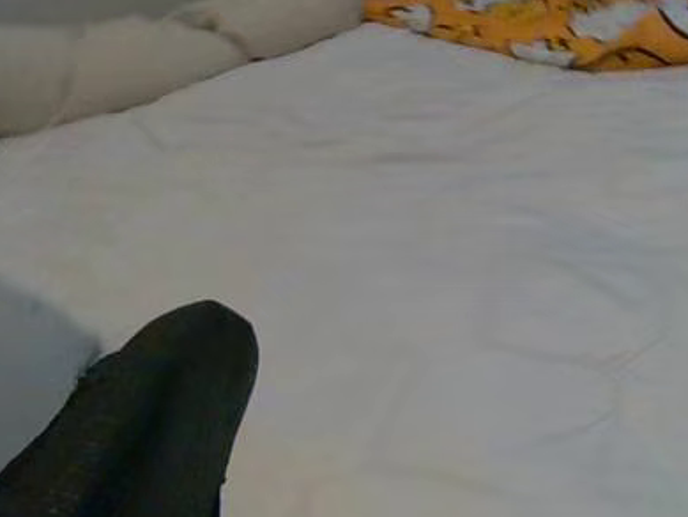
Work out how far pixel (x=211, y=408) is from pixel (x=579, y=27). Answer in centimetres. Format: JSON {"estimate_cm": 98.1}
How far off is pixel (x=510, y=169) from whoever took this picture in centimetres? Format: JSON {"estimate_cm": 66.6}
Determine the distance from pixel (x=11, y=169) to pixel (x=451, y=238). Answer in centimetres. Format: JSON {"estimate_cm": 65.1}
